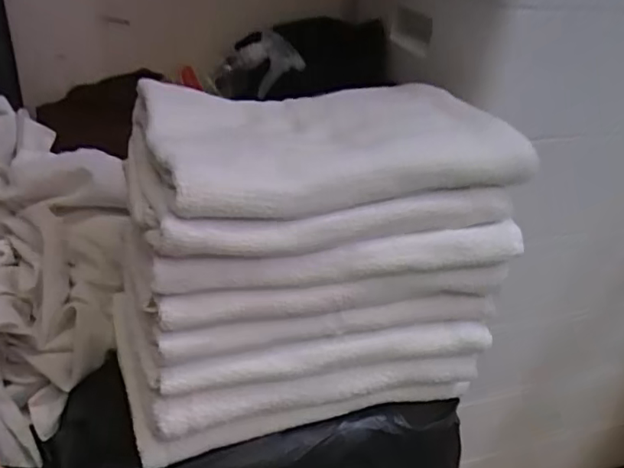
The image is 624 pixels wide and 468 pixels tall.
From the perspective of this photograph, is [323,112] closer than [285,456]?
No

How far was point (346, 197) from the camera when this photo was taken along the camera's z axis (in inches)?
17.54

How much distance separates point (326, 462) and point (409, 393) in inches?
4.12

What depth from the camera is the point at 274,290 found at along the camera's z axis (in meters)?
0.46

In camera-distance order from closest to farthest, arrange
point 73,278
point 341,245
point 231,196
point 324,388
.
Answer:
1. point 231,196
2. point 341,245
3. point 324,388
4. point 73,278

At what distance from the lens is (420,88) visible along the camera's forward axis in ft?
2.01

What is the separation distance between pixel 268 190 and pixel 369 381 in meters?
0.22

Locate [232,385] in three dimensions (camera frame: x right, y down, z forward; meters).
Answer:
(-0.065, 0.124, 0.474)

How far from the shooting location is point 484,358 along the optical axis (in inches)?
31.04

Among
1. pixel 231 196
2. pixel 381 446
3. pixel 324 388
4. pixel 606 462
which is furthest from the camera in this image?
pixel 606 462

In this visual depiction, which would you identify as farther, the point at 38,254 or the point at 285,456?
the point at 38,254

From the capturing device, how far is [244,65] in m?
0.79

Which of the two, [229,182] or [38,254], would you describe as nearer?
[229,182]

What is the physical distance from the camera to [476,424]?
0.88 m

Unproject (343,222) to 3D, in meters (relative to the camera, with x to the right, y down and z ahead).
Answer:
(0.025, -0.009, 0.452)

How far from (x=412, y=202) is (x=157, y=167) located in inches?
8.13

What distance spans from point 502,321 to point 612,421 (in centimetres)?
41.9

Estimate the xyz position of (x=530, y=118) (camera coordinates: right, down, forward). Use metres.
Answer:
(0.262, -0.139, 0.697)

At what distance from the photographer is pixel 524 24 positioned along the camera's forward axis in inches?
22.92

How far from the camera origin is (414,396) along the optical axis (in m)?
0.58

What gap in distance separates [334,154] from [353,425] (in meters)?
0.27

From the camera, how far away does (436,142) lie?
19.51 inches

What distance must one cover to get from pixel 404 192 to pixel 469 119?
117mm
